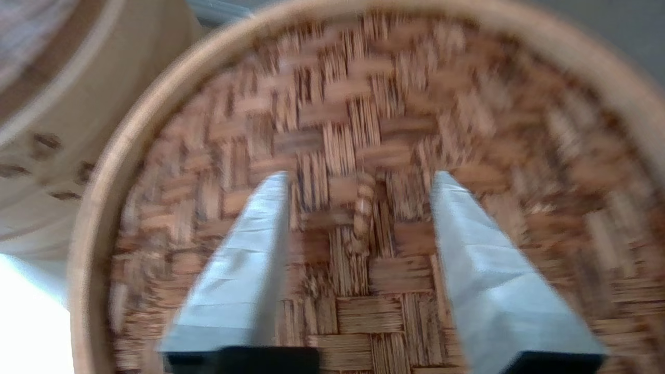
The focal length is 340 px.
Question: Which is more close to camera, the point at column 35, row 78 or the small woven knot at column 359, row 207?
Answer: small woven knot at column 359, row 207

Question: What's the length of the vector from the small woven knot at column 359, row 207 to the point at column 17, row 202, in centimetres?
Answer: 22

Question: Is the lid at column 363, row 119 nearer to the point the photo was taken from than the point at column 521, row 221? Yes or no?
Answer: no

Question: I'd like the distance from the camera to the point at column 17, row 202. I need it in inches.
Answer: 8

